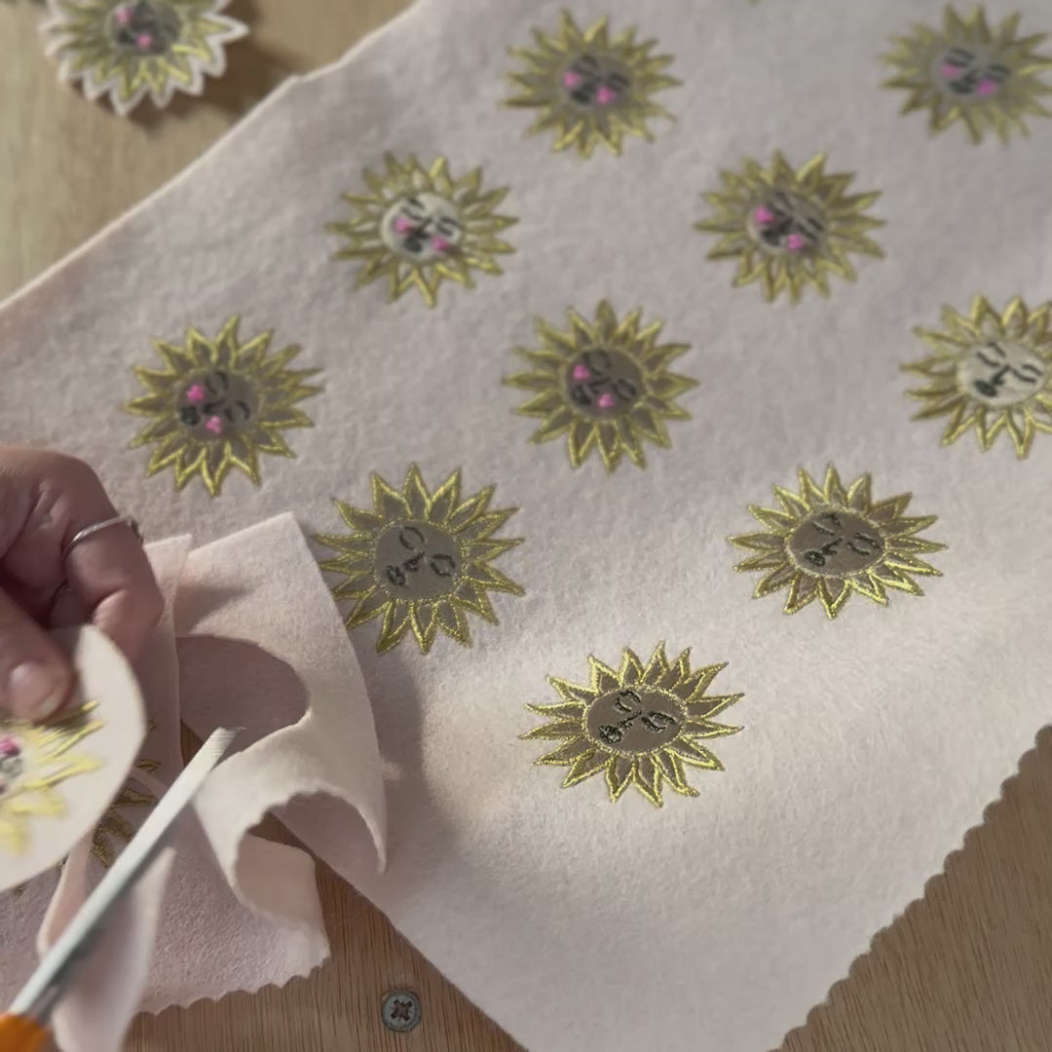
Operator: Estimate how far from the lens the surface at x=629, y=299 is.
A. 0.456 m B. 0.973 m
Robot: A
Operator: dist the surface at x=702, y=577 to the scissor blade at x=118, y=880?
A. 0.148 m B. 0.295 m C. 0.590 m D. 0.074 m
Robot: A
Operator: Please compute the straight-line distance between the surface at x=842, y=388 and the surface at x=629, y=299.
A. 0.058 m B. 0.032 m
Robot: A
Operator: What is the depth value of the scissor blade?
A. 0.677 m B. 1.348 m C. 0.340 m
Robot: C
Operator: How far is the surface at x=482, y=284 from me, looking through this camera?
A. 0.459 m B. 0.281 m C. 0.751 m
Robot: A
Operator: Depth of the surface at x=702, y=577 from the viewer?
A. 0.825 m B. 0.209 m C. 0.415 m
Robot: C
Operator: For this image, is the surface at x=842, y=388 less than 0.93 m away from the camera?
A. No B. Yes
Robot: B
